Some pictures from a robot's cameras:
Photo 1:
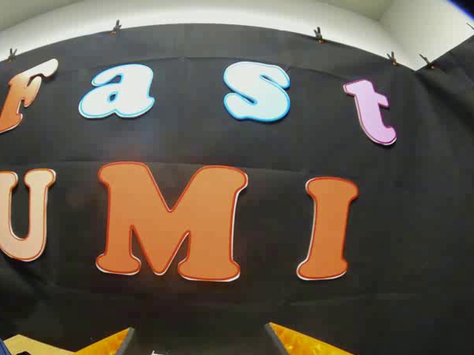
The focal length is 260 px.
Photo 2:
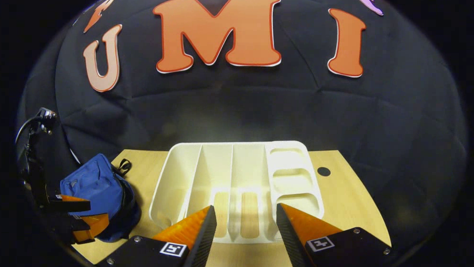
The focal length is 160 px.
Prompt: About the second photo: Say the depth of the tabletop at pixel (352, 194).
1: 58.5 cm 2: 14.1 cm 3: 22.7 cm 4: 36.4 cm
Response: 4: 36.4 cm

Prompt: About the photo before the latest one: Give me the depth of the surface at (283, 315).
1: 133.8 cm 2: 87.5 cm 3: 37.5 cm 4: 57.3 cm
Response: 4: 57.3 cm

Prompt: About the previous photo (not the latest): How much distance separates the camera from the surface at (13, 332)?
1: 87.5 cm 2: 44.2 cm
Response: 2: 44.2 cm

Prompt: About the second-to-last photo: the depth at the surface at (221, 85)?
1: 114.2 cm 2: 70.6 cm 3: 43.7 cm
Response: 2: 70.6 cm

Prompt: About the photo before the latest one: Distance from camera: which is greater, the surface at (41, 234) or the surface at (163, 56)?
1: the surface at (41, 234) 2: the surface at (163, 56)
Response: 2: the surface at (163, 56)

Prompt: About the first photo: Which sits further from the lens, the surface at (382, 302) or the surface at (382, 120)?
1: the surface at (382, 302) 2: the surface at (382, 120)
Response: 2: the surface at (382, 120)

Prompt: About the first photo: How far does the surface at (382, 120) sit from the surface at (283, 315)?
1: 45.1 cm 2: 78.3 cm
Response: 2: 78.3 cm

